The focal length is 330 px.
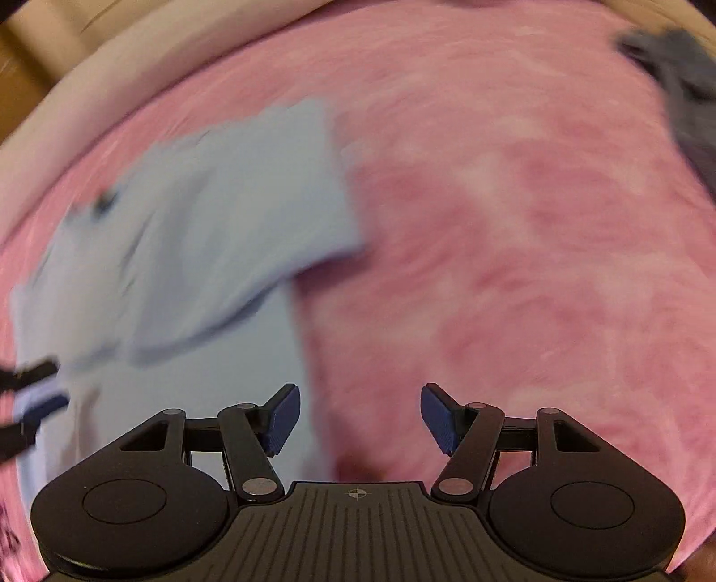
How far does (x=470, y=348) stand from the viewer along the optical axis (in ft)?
0.604

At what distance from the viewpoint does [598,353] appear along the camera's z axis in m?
0.166

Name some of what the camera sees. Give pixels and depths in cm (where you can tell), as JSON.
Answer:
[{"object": "pink bedding", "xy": [515, 224], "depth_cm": 20.6}, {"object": "grey-blue garment", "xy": [685, 90]}, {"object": "sweatshirt", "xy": [193, 251], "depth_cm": 23.0}]

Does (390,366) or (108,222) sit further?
(108,222)

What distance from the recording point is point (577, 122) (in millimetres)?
229

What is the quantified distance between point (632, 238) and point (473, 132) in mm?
155

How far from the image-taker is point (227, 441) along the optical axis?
2.81 inches

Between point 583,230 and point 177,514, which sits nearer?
point 177,514

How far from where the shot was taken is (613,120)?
224 mm

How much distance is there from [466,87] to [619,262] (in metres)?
0.217

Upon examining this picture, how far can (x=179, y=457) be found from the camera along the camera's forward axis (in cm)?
6.0

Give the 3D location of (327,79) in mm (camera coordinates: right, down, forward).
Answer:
(-38, -252, 308)

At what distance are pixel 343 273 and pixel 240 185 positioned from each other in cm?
12.1

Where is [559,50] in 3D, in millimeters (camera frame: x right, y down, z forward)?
(253, -326, 274)

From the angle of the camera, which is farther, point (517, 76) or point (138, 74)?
point (138, 74)

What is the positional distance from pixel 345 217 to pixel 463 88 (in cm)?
19.2

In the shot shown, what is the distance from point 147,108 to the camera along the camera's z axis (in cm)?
39.5

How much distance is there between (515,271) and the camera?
0.639ft
